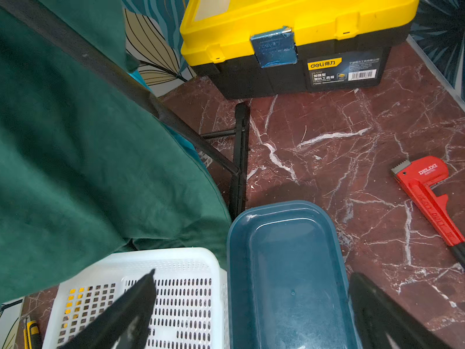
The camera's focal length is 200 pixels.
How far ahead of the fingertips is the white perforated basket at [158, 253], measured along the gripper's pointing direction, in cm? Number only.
15.7
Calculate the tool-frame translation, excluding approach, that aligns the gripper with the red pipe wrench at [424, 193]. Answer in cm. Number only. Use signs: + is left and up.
-24.6, -6.3
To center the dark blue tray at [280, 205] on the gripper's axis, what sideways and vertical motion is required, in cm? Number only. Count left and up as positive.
-4.1, -8.8
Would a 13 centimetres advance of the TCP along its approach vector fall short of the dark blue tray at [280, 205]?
Yes.
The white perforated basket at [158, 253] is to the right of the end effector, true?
No.
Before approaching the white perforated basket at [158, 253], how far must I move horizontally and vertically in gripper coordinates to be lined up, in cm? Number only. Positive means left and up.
14.7, -15.6
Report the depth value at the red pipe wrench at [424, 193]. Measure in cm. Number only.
28.0
